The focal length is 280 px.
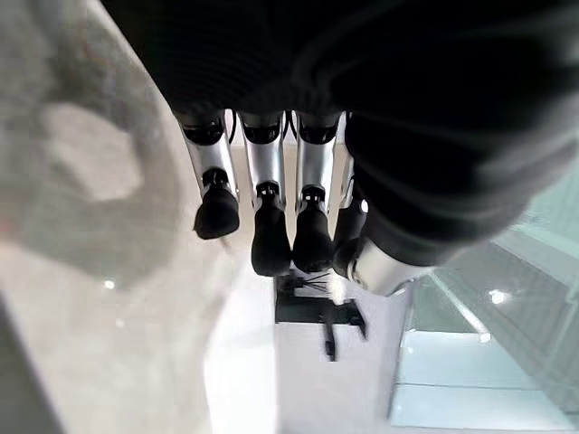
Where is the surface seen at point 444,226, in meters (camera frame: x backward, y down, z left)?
(-0.066, -0.002, -0.035)

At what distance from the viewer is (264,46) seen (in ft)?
0.192

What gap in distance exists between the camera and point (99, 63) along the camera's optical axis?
0.355 ft

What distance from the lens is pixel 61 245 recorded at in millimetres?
104

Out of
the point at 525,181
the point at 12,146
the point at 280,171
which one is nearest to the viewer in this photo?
the point at 525,181

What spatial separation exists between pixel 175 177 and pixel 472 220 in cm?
15.3

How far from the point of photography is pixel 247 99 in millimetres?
73

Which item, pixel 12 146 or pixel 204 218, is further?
pixel 204 218

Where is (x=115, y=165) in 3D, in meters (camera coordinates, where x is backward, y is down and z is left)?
(-0.122, -0.030, 0.079)

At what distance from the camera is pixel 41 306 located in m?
0.101

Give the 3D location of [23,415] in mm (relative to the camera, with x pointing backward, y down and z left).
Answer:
(-100, 67, 101)

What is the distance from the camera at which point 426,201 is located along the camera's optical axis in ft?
0.201

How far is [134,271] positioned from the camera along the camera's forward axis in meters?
0.141

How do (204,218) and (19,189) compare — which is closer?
(19,189)

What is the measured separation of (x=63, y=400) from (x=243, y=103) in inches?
5.45

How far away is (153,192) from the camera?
0.482 ft

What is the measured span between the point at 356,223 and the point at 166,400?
0.164 metres

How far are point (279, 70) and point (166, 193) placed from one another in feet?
0.385

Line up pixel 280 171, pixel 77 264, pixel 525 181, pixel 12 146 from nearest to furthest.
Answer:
pixel 525 181, pixel 12 146, pixel 77 264, pixel 280 171

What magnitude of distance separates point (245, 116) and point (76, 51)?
0.063 m

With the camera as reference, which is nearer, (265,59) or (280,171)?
(265,59)

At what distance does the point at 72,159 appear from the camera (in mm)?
103

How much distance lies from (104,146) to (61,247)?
0.142 feet
